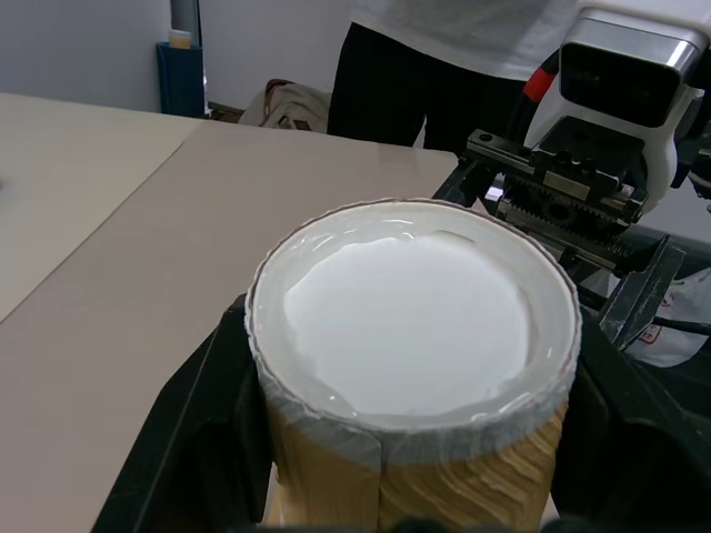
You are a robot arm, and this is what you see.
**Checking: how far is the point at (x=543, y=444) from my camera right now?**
6.2 centimeters.

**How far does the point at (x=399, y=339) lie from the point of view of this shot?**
6.7 centimeters.

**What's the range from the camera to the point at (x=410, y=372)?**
6.3 centimeters.

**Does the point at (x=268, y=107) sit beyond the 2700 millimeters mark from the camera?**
No.

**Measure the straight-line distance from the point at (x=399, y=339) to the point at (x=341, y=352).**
0.9 centimeters.

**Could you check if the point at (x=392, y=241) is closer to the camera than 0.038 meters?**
No.

